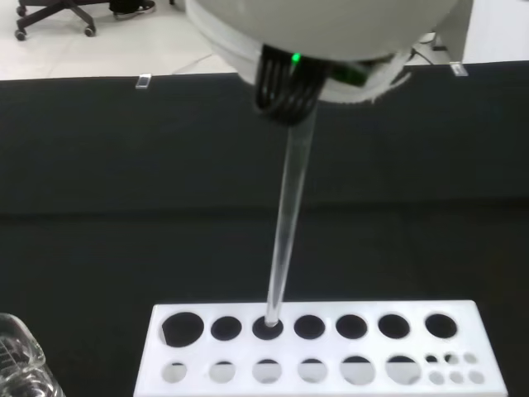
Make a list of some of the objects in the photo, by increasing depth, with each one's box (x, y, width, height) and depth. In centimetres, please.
clear glass beaker: [0, 313, 64, 84]; 32.6 cm
white test tube rack: [134, 301, 374, 96]; 32.8 cm

